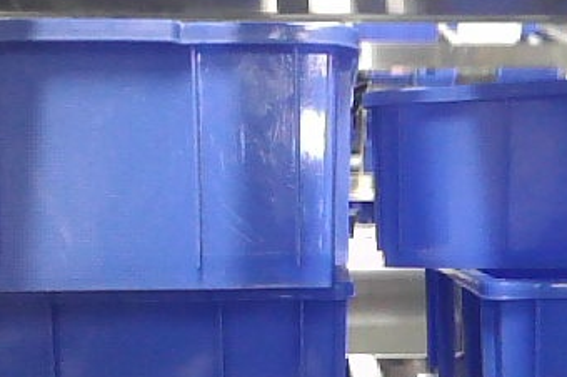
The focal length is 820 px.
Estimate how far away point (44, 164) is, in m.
0.56
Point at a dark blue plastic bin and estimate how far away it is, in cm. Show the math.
Location: (32, 154)
Opposite edges: (84, 20), (84, 289)
Size in the image = 289 - 20 = 269 px
Physical size ≈ 17.8 cm
Depth = focal length × physical size / size in the image = 820 × 17.8 / 269 = 54.3 cm
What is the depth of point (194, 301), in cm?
64.8
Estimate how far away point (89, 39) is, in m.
0.53
